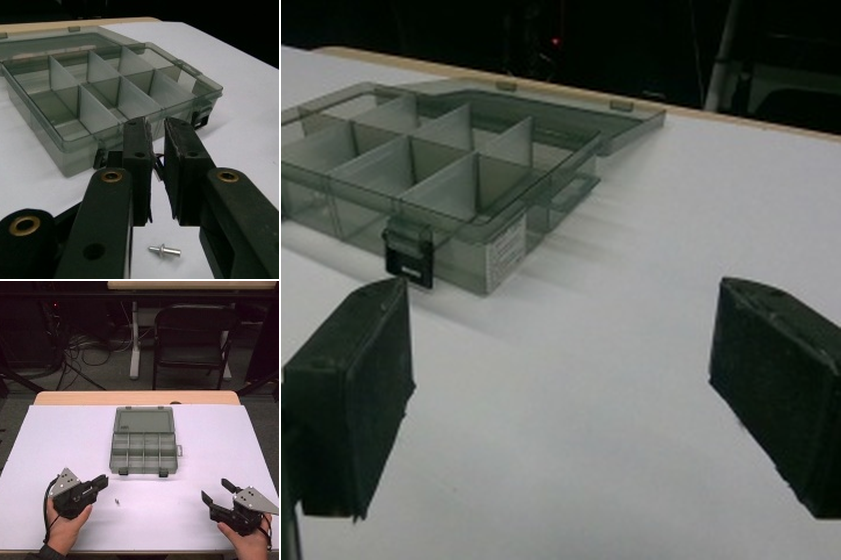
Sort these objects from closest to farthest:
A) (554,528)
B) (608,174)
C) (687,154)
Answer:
(554,528), (608,174), (687,154)

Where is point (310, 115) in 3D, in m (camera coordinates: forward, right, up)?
(0.320, -0.165, 0.108)

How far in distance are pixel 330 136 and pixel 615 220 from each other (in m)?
0.182

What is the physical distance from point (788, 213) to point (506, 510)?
25.5 centimetres

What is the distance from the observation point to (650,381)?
208 mm

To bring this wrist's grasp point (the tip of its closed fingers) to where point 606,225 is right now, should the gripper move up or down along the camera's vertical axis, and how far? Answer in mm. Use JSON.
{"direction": "up", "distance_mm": 39}

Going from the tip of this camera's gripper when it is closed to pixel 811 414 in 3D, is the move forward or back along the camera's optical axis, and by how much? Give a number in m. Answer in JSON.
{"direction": "back", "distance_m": 0.038}

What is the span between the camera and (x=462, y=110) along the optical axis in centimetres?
33.3

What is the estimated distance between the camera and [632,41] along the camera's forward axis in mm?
1849

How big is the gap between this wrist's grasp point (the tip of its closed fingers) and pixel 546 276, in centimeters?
14.7

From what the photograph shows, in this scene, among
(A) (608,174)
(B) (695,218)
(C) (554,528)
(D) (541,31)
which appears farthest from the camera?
(D) (541,31)

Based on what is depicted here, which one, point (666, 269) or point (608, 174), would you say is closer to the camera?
point (666, 269)

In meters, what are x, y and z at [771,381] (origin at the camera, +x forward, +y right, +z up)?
(0.084, 0.034, -0.016)

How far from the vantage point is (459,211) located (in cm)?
27.8

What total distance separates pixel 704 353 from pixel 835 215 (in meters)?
0.162

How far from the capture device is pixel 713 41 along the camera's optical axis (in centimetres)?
174.4

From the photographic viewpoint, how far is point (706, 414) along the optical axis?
0.647ft

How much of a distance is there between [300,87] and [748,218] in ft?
1.423

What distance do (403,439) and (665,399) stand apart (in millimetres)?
100

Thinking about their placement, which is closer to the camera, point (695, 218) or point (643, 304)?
point (643, 304)

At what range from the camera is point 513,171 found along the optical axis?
0.269 m

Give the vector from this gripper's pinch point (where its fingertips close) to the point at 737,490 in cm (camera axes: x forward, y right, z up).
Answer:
(6.0, 5.9, -6.4)

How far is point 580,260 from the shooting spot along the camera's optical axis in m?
0.272

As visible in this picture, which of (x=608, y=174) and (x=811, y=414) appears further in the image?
(x=608, y=174)

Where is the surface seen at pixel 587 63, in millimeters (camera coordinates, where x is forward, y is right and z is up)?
(1969, 100, 834)

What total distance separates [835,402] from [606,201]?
0.863 feet

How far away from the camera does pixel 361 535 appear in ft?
0.492
